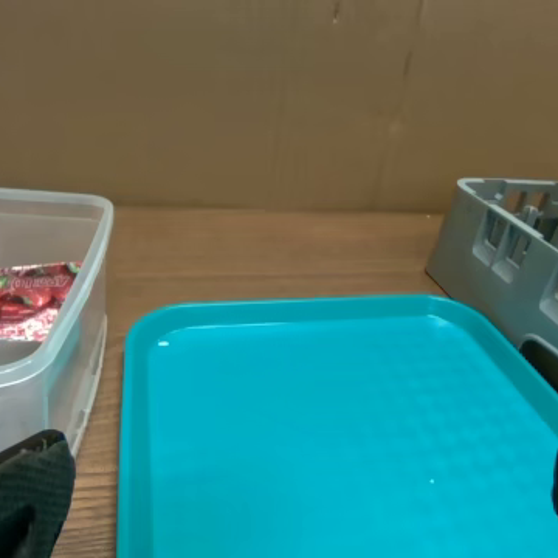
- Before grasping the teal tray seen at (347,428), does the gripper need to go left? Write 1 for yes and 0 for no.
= 0
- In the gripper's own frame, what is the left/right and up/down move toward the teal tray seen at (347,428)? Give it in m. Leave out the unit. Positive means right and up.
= [0.022, -0.162]
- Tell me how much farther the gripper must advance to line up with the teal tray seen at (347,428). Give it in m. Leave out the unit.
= 0.186
